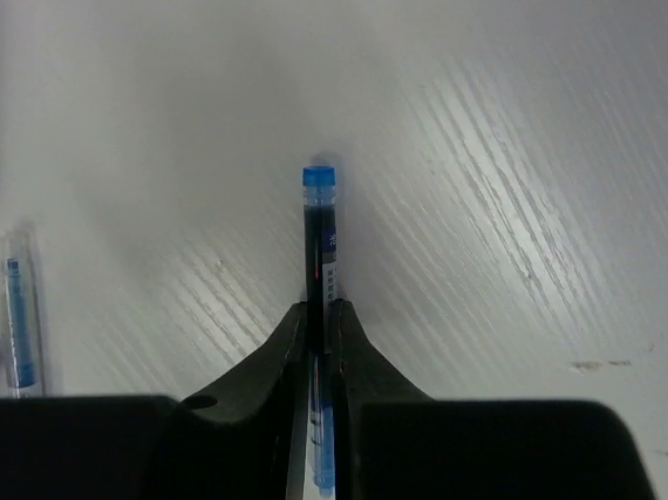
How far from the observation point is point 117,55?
0.447ft

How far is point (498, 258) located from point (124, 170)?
0.12 metres

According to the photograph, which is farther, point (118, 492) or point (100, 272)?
point (100, 272)

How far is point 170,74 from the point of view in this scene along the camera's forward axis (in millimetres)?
136

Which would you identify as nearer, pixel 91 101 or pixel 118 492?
pixel 118 492

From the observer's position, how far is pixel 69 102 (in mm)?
141

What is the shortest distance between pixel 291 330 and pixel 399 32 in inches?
3.39

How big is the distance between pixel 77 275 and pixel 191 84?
0.07m

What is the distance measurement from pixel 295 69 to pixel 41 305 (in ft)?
0.39

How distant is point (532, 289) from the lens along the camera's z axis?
0.14 metres

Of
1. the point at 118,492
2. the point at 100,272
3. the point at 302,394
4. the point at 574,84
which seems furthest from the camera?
the point at 100,272

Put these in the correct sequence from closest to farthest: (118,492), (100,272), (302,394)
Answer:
(118,492), (302,394), (100,272)

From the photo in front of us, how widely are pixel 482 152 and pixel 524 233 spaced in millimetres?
28

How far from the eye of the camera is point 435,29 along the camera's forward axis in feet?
0.41

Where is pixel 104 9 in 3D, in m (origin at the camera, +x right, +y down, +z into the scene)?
(-0.066, -0.069, 0.133)

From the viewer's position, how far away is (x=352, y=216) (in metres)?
0.14

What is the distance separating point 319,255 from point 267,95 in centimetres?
4.9

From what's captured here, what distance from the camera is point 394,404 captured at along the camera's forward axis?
0.110 feet

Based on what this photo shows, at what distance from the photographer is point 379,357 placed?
0.316ft

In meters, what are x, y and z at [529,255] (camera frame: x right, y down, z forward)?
(0.059, 0.002, 0.140)

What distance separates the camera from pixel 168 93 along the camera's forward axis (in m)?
0.14

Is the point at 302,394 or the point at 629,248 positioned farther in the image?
the point at 629,248

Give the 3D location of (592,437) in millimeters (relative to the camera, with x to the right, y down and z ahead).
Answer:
(18, 13, 32)
